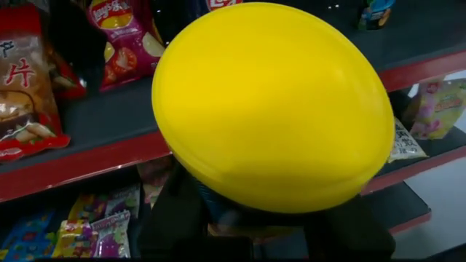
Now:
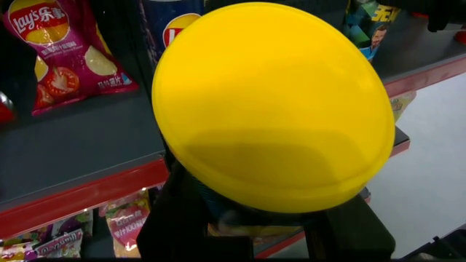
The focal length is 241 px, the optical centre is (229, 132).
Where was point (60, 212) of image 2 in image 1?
[115, 160]
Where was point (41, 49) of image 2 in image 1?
[110, 33]
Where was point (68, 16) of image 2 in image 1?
[132, 8]
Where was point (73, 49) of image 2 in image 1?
[134, 33]
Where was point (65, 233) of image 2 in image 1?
[116, 214]
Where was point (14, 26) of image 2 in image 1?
[93, 16]
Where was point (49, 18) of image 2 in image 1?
[119, 8]
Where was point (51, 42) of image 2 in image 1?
[118, 27]
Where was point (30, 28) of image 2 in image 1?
[105, 16]
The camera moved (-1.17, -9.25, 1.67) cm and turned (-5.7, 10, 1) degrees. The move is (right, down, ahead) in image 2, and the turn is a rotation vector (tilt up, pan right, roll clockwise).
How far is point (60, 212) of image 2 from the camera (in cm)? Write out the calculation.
Match in image 1: (115, 160)
Lens distortion: small
With the camera's turn undone = (115, 160) rotated by (5.7, -10, -1) degrees = (60, 140)
Disparity in y = 140 - 212 = -72 px
Pixels from centre = 140 - 132 = 8 px
Depth = (focal length · move down - pixels from centre · move ahead) / disparity = (241 · (-9.25) - 8 · 1.67) / (-72) = (-2229.25 - 13.36) / (-72) = -2242.61 / (-72) = 31.1 cm
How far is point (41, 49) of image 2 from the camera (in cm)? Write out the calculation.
Match in image 1: (110, 33)
Lens distortion: small
With the camera's turn undone = (110, 33) rotated by (5.7, -10, -1) degrees = (42, -7)
Disparity in y = -7 - 49 = -56 px
Pixels from centre = -7 - 132 = -139 px
Depth = (focal length · move down - pixels from centre · move ahead) / disparity = (241 · (-9.25) - (-139) · 1.67) / (-56) = (-2229.25 - (-232.13)) / (-56) = -1997.12 / (-56) = 35.7 cm
